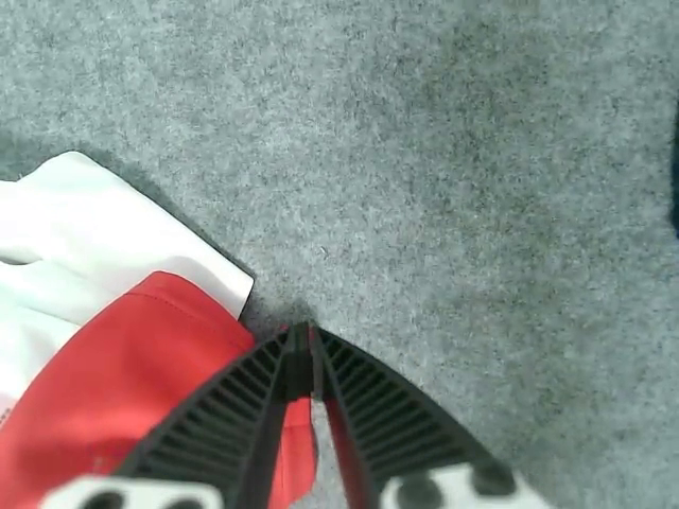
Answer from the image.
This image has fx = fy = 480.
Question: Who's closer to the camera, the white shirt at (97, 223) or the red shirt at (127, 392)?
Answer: red shirt

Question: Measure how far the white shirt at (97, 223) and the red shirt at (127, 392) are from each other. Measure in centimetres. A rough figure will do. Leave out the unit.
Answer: 8

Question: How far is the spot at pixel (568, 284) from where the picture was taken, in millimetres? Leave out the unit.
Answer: 246

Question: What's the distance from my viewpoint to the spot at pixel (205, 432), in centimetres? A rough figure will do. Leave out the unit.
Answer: 8

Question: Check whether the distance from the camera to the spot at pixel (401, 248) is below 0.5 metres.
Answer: yes

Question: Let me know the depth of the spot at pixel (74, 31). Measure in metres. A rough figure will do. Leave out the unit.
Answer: 0.24

